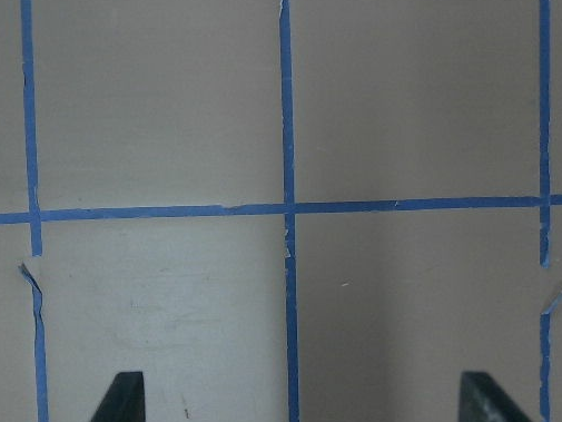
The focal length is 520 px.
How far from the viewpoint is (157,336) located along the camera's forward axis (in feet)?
1.612

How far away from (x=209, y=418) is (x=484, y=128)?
379 mm

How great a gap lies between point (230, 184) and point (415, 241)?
0.183 meters

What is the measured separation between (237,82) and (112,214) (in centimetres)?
17.1

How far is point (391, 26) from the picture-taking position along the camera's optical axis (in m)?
0.481

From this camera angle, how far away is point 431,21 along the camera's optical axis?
482 mm

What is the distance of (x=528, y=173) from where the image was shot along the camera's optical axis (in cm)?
49.5

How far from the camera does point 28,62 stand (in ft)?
1.537

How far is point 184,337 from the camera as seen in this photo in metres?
0.492

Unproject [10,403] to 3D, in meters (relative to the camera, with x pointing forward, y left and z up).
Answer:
(0.489, 0.260, -0.186)

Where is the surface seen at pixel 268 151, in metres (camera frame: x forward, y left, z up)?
(0.484, 0.012, 0.056)

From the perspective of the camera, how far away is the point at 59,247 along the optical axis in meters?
0.481

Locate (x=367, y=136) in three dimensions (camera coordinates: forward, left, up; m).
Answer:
(0.487, -0.081, 0.070)

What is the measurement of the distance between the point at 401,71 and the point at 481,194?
138 mm

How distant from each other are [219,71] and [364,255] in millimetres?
220

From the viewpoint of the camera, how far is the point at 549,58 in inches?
19.26

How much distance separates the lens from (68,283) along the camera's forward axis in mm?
484

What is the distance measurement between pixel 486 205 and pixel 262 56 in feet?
0.832
